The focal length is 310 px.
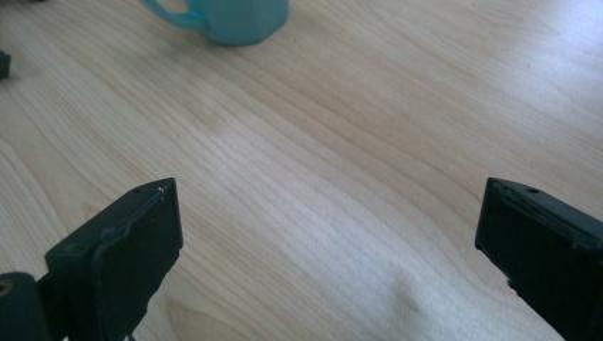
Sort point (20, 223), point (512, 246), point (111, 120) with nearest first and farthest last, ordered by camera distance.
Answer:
1. point (512, 246)
2. point (20, 223)
3. point (111, 120)

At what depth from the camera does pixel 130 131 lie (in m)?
0.19

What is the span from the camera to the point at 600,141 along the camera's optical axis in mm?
168

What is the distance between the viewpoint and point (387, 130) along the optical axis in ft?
0.59

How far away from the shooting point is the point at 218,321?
5.27 inches

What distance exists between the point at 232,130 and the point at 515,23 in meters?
0.21

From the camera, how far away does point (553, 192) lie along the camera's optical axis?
0.507 feet

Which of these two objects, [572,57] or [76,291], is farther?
[572,57]

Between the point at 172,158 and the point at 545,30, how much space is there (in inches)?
10.36

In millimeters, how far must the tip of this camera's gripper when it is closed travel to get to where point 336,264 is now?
49

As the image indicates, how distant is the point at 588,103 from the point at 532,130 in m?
0.04

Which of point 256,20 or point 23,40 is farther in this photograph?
point 23,40

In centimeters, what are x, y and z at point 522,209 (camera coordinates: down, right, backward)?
(1.0, 5.3, -7.4)

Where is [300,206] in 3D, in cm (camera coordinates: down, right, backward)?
(1.9, 0.0, -15.8)

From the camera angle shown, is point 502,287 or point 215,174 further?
point 215,174

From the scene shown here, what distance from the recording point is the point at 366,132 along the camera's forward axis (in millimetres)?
179

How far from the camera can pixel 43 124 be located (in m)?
0.20

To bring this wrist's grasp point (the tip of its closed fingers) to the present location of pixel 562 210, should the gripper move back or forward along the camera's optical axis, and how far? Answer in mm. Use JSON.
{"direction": "back", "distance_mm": 43}

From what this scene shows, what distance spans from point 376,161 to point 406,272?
5.9 centimetres

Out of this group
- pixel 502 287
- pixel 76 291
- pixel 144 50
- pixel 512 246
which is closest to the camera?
pixel 76 291

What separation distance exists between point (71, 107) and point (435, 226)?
0.23 metres

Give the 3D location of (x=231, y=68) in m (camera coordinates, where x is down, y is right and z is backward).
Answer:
(-0.069, -0.048, -0.210)

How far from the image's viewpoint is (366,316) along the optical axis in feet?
0.43

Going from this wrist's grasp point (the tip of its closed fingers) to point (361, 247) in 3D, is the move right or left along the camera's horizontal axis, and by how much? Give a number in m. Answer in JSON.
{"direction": "right", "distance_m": 0.020}

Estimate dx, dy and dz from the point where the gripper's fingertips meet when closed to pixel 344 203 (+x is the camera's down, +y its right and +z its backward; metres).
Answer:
(0.011, 0.013, -0.045)

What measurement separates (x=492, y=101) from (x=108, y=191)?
0.23m

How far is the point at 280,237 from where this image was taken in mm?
151
